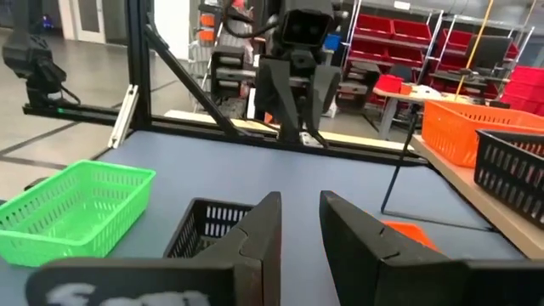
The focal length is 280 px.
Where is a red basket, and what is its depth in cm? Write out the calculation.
Pixel: (412, 32)
Endpoints: (393, 29), (430, 35)
Size in the image = √((430 - 393)² + (35 - 29)²) = 37 px
Physical size ≈ 47.6 cm
Depth = focal length · physical size / size in the image = 280 · 47.6 / 37 = 360.2 cm
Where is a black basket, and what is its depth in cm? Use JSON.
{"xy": [508, 171], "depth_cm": 21.9}
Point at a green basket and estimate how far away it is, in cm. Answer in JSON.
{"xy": [69, 219], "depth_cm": 33.5}
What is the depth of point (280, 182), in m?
0.493
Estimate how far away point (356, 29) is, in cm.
342.9
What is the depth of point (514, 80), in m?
2.237
